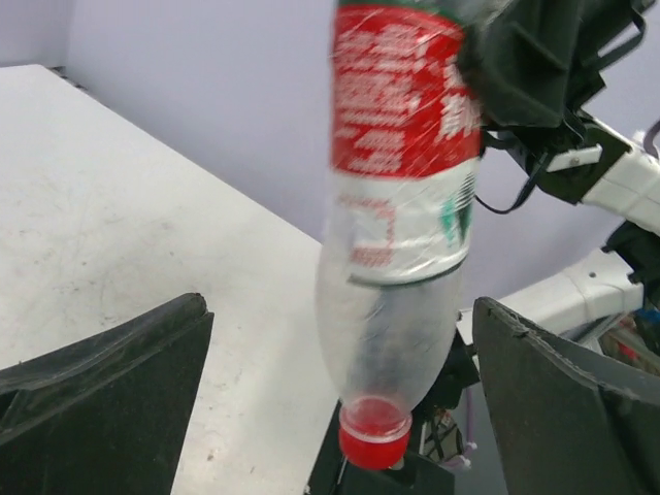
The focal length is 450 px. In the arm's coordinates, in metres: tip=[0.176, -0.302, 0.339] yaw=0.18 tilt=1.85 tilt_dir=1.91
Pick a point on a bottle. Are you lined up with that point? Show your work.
Bottle: pixel (397, 205)
Going straight down, the gripper lands: below the image
Error right in the image ≈ 0.002 m
Error up in the image ≈ 0.011 m
Image right, in the arm's axes = (cos(yaw), sin(yaw)) = (cos(0.18), sin(0.18)) = (0.984, 0.179)
Image up, in the arm's axes = (-sin(yaw), cos(yaw)) = (-0.179, 0.984)
Move = error right · image right + error up · image up = 0.002 · (0.984, 0.179) + 0.011 · (-0.179, 0.984) = (0.000, 0.011) m
New position = tip + move = (0.176, -0.302) + (0.000, 0.011) = (0.176, -0.291) m
Length of the move = √(0.000² + 0.011²) = 0.011 m
Lined up (within 0.02 m)? 0.011 < 0.02, so yes
